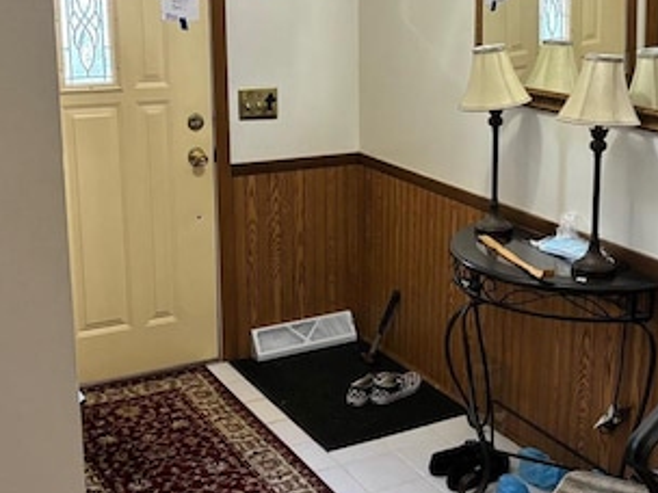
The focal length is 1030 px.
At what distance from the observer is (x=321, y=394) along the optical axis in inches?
160

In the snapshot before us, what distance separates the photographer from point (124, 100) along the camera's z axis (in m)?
4.00

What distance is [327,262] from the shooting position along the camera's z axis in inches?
178

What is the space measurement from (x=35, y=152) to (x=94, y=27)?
236 cm

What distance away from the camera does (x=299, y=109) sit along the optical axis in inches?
170

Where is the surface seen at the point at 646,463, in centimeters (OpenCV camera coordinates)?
(44, 30, 141)

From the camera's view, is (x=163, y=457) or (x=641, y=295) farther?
(x=163, y=457)

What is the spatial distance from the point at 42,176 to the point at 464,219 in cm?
228

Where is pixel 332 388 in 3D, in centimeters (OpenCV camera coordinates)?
(2, 56, 411)

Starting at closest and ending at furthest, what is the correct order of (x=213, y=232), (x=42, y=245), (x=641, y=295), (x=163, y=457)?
(x=42, y=245) < (x=641, y=295) < (x=163, y=457) < (x=213, y=232)

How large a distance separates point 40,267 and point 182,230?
2537 mm

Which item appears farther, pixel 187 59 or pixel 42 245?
pixel 187 59

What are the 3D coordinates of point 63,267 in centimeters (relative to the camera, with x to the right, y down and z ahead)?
(-43, 3, 173)

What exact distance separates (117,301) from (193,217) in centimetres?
45

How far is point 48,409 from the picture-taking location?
5.85ft

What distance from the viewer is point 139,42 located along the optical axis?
397 centimetres

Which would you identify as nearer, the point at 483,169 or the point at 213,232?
the point at 483,169

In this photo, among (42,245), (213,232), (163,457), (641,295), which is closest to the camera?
(42,245)

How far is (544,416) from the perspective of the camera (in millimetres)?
3486

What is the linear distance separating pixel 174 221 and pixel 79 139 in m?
0.51

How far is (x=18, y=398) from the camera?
1.76 m

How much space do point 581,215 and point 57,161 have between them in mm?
1941

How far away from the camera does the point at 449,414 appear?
3.88 m
